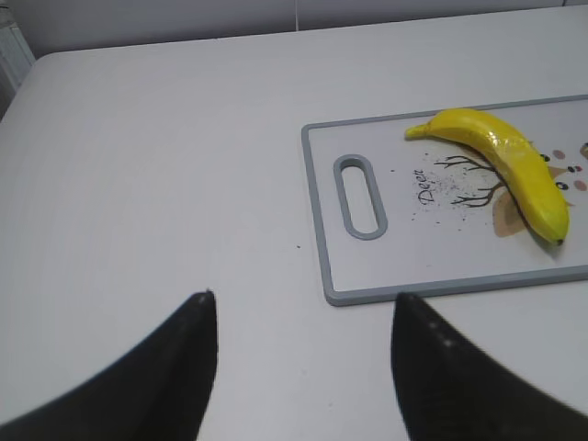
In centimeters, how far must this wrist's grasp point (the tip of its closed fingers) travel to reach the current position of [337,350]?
24.9

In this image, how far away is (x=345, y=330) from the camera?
1.197 feet

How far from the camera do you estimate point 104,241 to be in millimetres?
433

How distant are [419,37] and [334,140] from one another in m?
0.25

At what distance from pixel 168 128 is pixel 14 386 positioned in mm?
305

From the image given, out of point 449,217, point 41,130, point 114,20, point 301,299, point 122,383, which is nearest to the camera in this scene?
point 122,383

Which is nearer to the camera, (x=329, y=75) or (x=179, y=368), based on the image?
(x=179, y=368)

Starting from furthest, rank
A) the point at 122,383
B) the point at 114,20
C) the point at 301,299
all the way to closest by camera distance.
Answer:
the point at 114,20 → the point at 301,299 → the point at 122,383

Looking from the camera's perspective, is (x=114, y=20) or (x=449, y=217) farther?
(x=114, y=20)

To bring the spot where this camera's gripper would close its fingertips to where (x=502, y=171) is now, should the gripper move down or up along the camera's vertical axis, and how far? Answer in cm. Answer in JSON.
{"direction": "up", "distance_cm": 6.7}

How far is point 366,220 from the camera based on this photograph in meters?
0.43

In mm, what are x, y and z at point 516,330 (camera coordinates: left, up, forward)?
(-173, -97, 358)

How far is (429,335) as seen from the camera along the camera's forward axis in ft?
0.31

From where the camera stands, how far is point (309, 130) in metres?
0.52

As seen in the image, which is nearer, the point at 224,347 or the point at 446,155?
the point at 224,347

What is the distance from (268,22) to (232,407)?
538mm

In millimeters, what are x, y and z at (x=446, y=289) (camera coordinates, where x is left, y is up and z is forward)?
(-126, -70, 380)

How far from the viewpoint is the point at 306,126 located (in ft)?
1.71

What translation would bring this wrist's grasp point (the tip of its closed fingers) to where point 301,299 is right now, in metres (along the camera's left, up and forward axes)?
(-0.002, -0.046, 0.264)

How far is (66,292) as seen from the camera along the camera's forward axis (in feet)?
1.31

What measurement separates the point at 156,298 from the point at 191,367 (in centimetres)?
31.4

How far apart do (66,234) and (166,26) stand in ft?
1.19

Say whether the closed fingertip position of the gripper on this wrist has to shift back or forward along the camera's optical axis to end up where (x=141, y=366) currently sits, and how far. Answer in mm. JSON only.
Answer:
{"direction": "back", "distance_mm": 39}

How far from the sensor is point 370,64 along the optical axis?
599mm

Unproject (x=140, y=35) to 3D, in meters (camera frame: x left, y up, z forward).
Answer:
(0.229, 0.250, 0.665)

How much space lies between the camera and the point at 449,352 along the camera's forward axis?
0.09 meters

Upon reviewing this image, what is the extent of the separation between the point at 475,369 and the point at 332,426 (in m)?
0.27
